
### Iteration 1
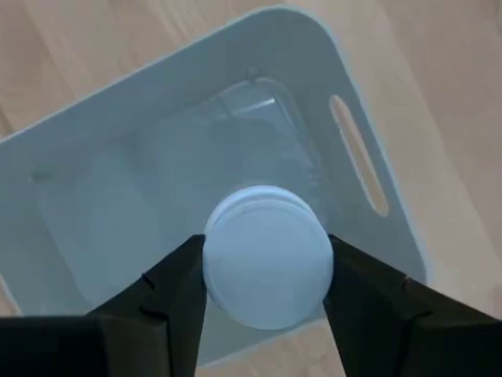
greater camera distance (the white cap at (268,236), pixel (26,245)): Pixel (26,245)

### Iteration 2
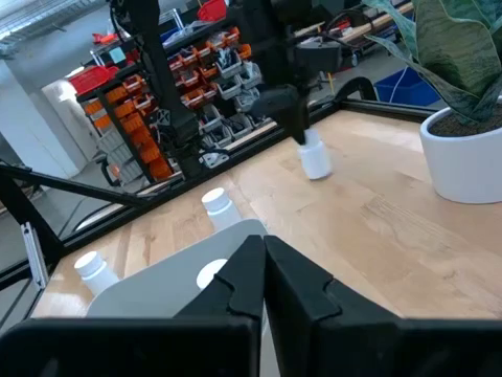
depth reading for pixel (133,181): 313.2 cm
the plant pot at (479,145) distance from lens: 31.7 cm
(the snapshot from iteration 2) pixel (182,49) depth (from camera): 237.2 cm
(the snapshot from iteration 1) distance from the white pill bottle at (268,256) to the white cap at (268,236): 0.5 cm

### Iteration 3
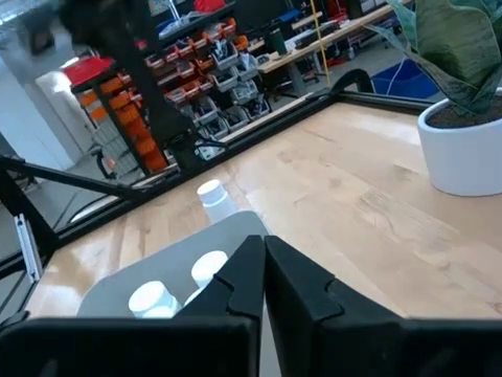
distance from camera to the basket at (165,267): 34.2 cm
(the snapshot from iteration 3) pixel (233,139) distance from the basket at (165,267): 51.7 cm
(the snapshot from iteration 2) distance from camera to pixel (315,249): 39.4 cm
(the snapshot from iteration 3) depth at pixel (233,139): 81.7 cm
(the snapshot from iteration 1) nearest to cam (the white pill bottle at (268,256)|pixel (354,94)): The white pill bottle at (268,256)
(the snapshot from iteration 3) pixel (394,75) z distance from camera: 296.0 cm
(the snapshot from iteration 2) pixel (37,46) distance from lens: 465.5 cm
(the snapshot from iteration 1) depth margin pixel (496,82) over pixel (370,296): 13.5 cm
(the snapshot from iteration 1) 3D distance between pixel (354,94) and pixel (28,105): 19.5 cm
